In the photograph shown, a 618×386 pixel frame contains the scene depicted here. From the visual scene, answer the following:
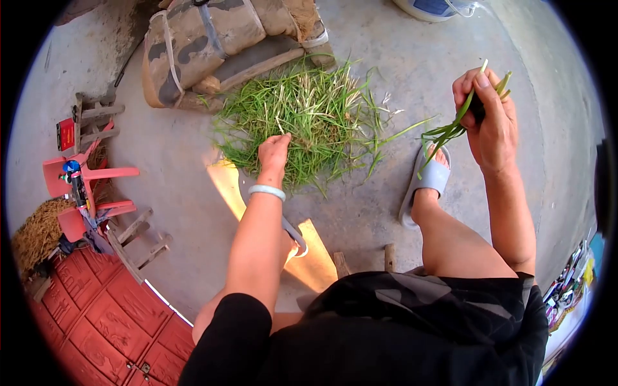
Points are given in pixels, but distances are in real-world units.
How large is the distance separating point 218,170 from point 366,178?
49.1 centimetres

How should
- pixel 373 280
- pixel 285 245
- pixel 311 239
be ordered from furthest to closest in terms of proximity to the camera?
pixel 311 239, pixel 285 245, pixel 373 280

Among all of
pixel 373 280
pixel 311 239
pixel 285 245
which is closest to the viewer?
pixel 373 280

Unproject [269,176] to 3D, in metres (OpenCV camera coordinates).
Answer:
(-0.073, -0.024, 0.385)

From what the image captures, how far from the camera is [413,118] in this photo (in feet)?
1.447

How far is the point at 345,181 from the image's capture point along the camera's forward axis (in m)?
0.568

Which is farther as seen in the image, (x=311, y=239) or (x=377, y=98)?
(x=311, y=239)

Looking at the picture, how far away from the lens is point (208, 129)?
1.924ft

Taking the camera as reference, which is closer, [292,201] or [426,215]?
[426,215]

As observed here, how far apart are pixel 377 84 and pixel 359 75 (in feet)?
0.168

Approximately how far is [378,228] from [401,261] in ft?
0.581

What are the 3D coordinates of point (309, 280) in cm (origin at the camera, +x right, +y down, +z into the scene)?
(1.0, 36.9, 73.8)

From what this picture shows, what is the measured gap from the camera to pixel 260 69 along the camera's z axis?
401mm

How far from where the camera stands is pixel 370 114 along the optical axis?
47.2 cm

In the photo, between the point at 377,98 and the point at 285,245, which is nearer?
the point at 377,98

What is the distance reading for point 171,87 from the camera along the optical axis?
30.1 cm

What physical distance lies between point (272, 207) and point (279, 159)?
114mm

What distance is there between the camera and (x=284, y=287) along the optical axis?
0.828m

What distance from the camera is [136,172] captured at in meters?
0.765

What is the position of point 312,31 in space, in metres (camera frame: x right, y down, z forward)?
(0.011, -0.305, 0.294)

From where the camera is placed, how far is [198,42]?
258 mm

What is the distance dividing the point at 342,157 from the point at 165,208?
86.1cm

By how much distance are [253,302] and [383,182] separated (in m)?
0.464
